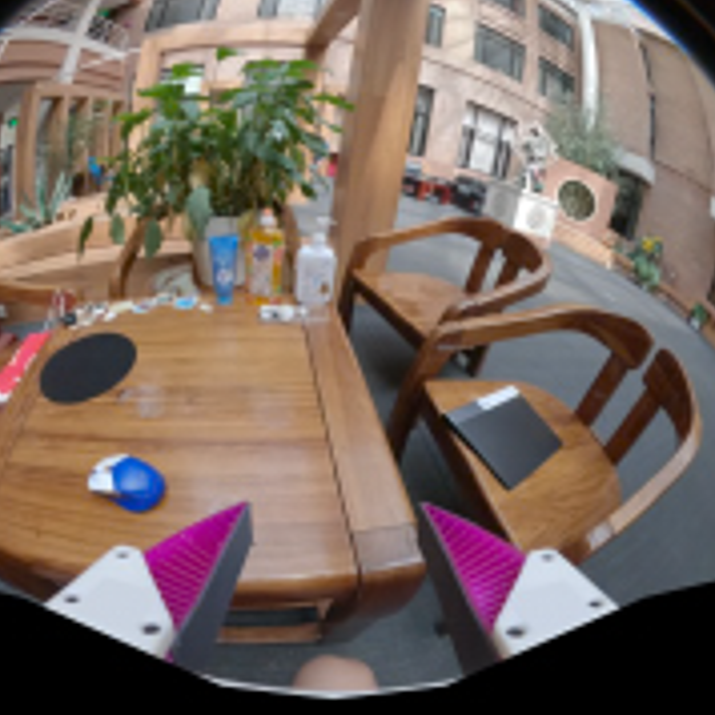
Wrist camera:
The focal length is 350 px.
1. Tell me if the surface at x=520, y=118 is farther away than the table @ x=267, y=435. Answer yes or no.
Yes.
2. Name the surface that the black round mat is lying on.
The black round mat is lying on a brown wooden table.
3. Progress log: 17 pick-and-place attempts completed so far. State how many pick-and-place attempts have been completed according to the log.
The log says 17 pick-and-place attempts have been completed.
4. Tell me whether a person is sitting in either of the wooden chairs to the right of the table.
No, nobody is sitting in either of those chairs.
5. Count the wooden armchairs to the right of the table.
Two armchairs.
